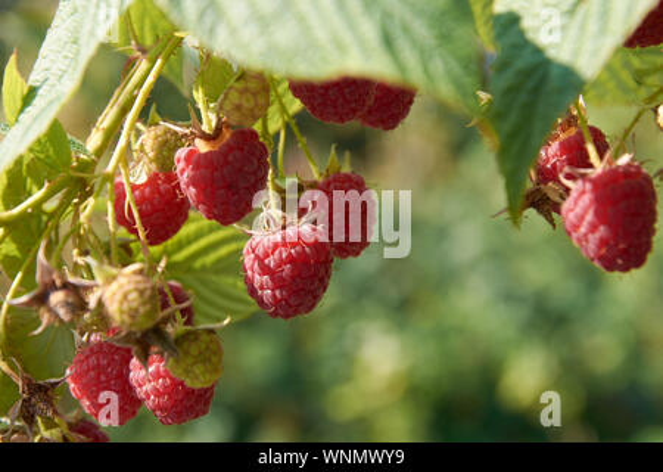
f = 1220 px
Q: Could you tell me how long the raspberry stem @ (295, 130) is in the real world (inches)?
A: 1.1
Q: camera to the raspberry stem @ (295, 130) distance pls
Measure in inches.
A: 11.6
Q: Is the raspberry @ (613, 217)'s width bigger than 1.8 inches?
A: No.
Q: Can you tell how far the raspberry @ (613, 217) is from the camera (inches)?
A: 9.9
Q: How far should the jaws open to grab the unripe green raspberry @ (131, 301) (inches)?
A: 0.5
